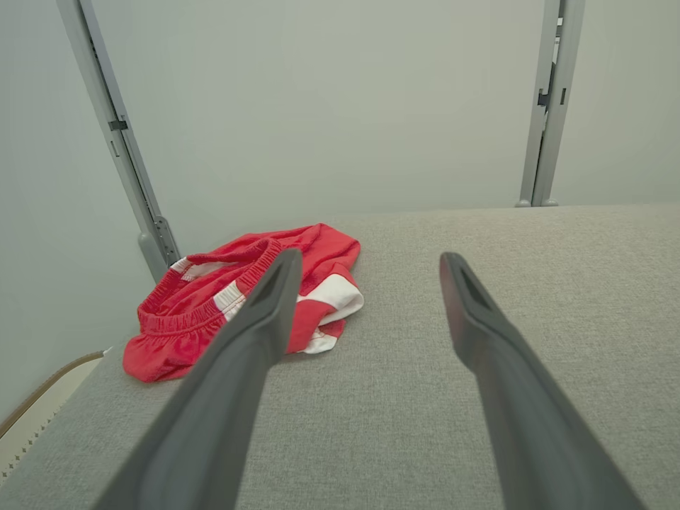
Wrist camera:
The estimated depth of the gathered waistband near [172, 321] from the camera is 0.311 m.
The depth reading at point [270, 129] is 0.833 m.
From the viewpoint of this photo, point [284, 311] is 0.087 m away.
